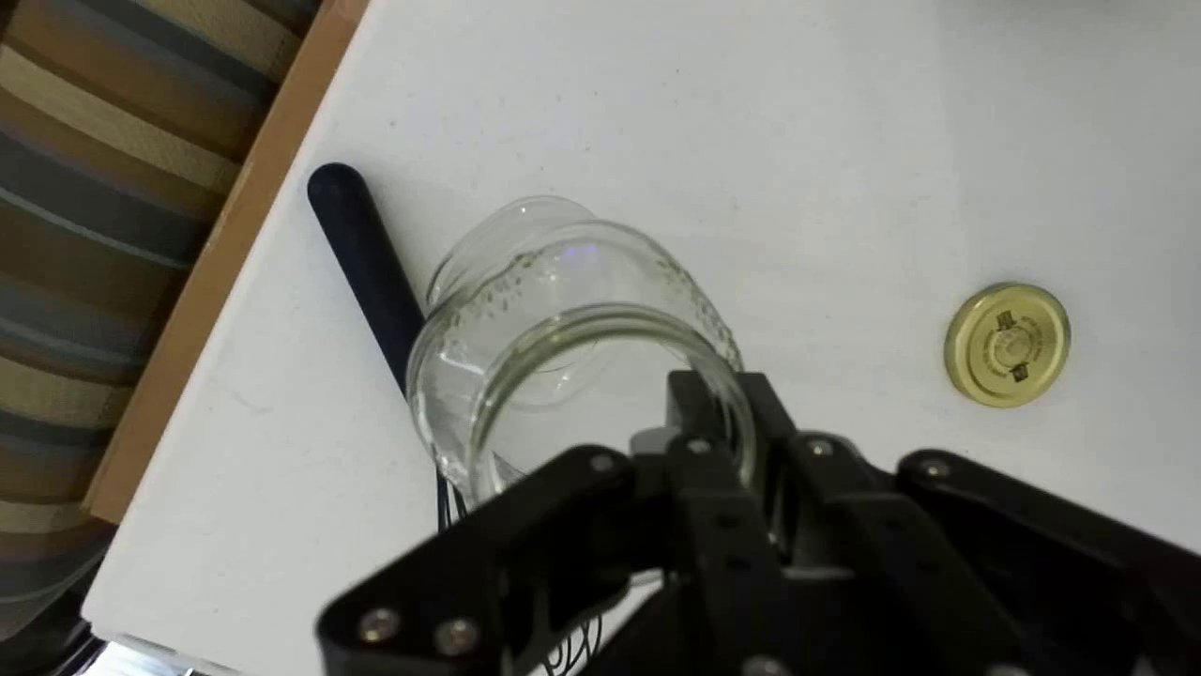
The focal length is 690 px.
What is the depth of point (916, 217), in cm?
34.2
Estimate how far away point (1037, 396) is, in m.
0.361
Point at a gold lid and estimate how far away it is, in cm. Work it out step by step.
Position in the image: (1006, 344)
Opposite edges: (1000, 408), (1012, 283)
Apparent span = sqrt((1012 - 1000)^2 + (408 - 283)^2) = 126 px
Physical span: about 6.5 cm
Depth = focal length * physical span / apparent span = 690 * 6.5 / 126 = 35.6 cm
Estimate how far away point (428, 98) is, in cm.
29.6
